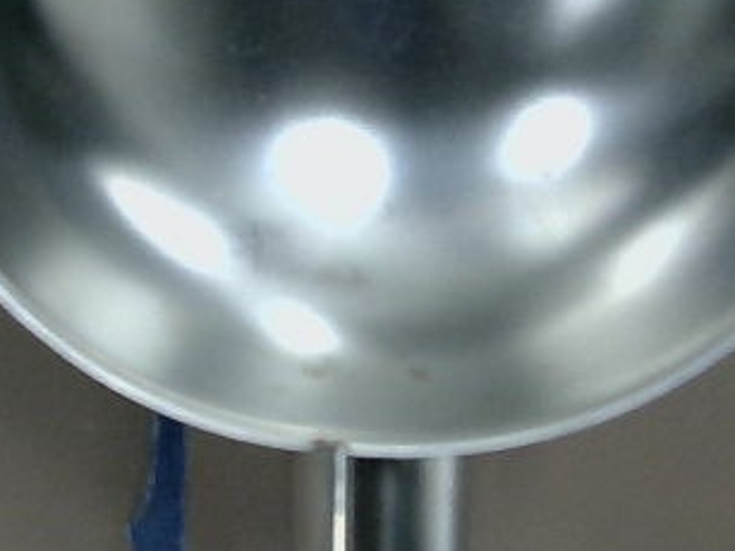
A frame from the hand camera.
**Quick one: depth of the point at (x=587, y=204) (cm)? Just the number.**
13.7

**I want to know how far the point at (x=635, y=315) is from the point at (x=468, y=401). In cm, please. Just the number.**
2.3

**Are the camera and the point at (x=132, y=231) separated by more than 17 cm? Write 1 for yes and 0 for no.**
0

**depth of the point at (x=635, y=315)
In cm, please. Just the number.**
12.9

